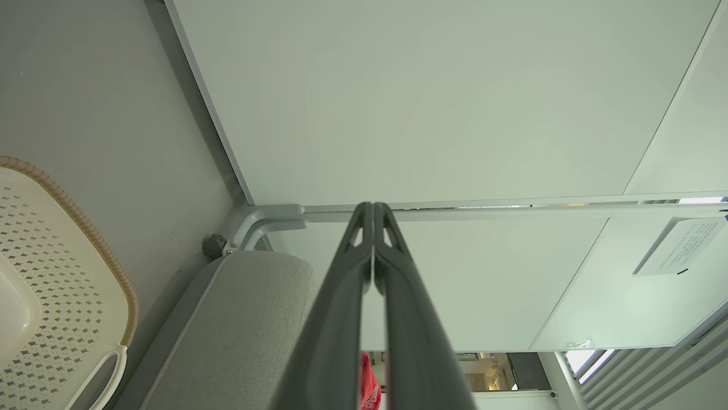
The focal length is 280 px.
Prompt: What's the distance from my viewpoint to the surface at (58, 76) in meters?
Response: approx. 0.412 meters

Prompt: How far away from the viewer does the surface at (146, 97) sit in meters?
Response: approx. 0.584 meters

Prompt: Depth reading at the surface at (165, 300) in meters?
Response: approx. 0.622 meters

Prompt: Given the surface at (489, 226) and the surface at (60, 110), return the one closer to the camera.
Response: the surface at (60, 110)

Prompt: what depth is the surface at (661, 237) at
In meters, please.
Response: approx. 0.891 meters

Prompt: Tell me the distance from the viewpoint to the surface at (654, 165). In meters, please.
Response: approx. 0.727 meters

